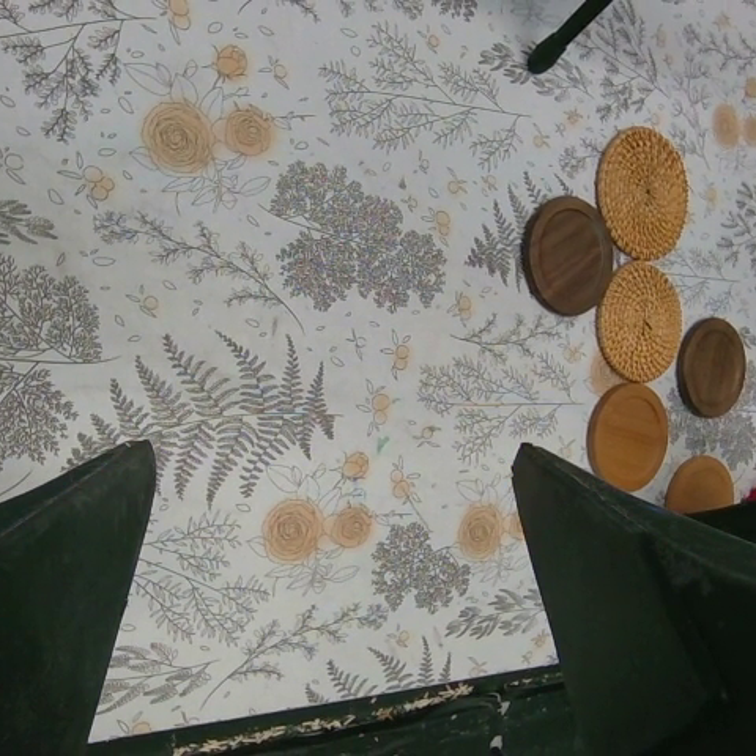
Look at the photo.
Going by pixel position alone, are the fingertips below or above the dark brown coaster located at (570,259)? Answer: below
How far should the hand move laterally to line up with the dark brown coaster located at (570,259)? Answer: 173 millimetres right
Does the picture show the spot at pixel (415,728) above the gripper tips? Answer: no
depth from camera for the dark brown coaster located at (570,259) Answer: 465 millimetres
